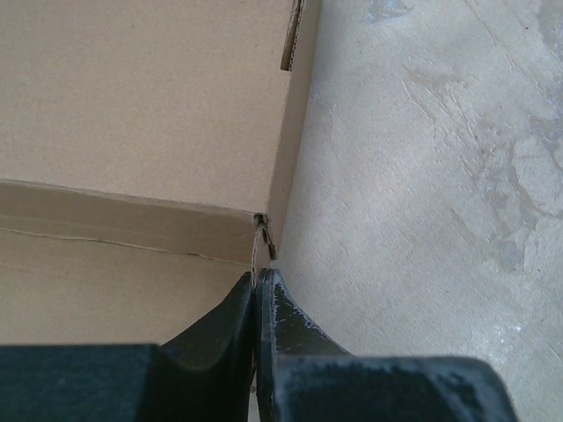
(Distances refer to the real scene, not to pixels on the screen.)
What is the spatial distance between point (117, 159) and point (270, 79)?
6.4cm

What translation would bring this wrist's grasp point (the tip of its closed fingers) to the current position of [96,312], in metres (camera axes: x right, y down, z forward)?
(-0.073, 0.019, 0.015)

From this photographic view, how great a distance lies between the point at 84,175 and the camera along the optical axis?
0.432ft

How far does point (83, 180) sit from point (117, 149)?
1.6 cm

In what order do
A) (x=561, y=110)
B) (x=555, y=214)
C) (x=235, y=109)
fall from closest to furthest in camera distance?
(x=235, y=109) → (x=555, y=214) → (x=561, y=110)

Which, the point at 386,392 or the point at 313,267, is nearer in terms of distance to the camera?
the point at 386,392

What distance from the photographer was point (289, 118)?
156 mm

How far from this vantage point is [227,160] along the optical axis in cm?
13.2

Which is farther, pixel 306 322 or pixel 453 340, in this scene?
pixel 453 340

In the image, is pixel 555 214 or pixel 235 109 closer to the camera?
pixel 235 109

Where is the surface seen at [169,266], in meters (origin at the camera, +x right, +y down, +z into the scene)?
(-0.050, 0.025, 0.169)

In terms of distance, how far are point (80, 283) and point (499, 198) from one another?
0.672 feet

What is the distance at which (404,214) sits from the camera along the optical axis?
18.8 cm

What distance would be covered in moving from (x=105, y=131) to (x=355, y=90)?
0.140m

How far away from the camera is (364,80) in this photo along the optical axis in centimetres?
22.1

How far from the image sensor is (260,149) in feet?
0.439

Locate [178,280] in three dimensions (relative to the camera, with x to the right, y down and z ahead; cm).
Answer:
(-4.6, 3.1, 16.7)

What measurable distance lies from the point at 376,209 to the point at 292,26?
9.3cm

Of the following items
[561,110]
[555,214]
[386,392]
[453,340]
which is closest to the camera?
[386,392]

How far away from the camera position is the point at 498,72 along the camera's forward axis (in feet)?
0.721

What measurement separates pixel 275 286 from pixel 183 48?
100 mm

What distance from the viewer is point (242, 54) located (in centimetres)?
14.9

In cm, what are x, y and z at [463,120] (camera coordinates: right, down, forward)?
(10.0, -5.0, 20.8)

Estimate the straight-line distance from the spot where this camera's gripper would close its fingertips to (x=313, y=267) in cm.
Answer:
3.9

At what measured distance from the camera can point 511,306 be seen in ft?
0.556

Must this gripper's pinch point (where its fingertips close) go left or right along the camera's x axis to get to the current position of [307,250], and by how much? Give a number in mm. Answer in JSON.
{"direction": "right", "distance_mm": 20}

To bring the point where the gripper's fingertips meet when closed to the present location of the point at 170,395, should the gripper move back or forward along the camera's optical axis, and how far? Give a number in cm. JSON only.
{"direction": "back", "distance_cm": 10.7}
